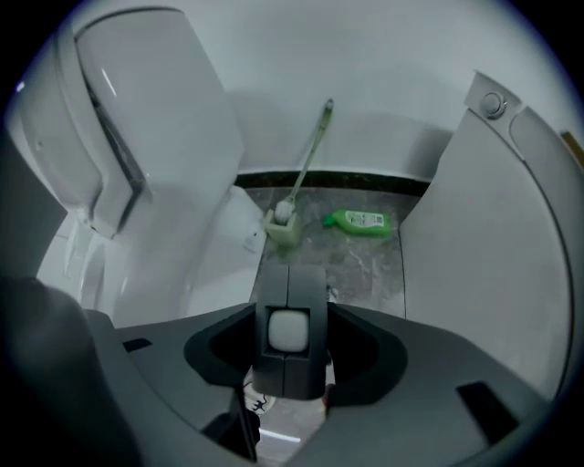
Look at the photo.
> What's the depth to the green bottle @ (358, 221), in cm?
45 cm
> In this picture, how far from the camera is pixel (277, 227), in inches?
16 in
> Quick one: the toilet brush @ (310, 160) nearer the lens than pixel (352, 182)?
yes
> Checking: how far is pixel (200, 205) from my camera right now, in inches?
7 in
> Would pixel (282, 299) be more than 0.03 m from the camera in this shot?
yes
